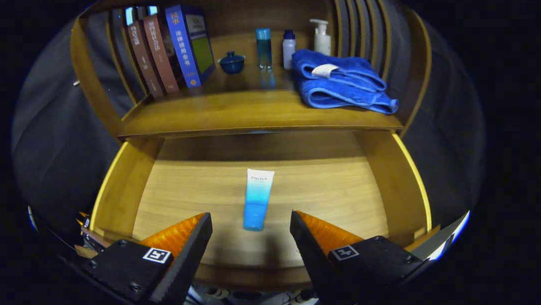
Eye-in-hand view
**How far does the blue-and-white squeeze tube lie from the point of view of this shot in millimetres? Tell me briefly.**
About 253 mm.

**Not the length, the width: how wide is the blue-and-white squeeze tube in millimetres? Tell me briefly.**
39 mm wide.

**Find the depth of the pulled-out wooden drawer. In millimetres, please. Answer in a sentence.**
The depth is 241 mm.

